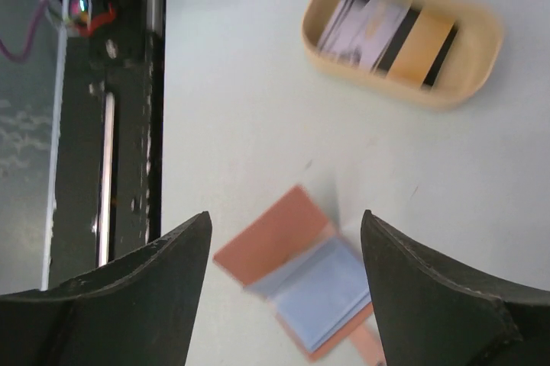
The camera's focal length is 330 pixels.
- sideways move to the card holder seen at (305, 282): right: 1.9 cm
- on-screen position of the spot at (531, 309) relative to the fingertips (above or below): below
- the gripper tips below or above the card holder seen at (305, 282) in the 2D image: above
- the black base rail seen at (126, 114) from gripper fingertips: 32.4 cm
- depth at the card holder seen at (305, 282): 33.7 cm
